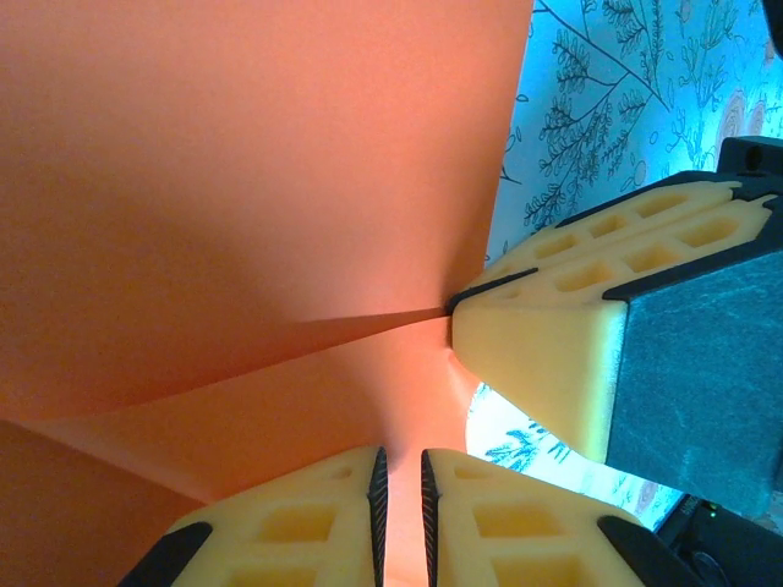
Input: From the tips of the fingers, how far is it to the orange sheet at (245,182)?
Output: 2.4 inches
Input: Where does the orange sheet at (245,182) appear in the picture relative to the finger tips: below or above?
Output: above
